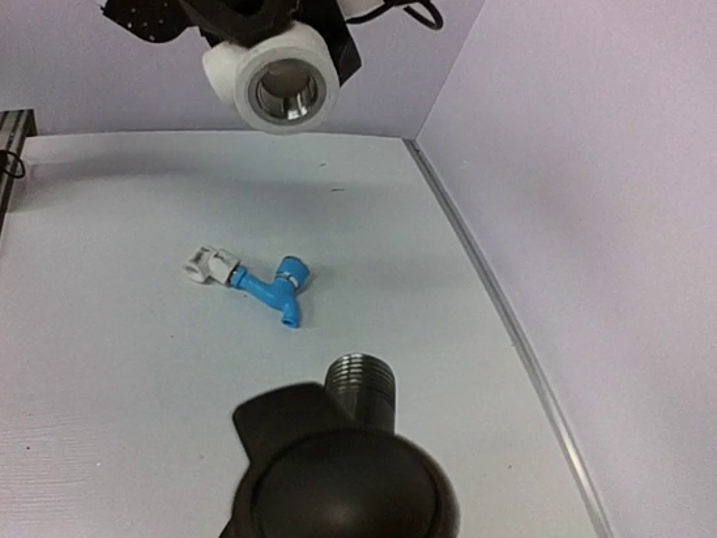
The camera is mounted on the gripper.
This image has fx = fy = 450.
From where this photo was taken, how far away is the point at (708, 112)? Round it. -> 0.39 m
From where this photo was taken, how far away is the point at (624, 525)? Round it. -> 0.49 m
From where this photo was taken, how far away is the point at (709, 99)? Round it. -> 0.39 m
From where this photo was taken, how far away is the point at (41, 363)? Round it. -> 0.40 m
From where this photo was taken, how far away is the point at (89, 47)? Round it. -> 0.54 m
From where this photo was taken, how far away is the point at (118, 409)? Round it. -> 0.41 m
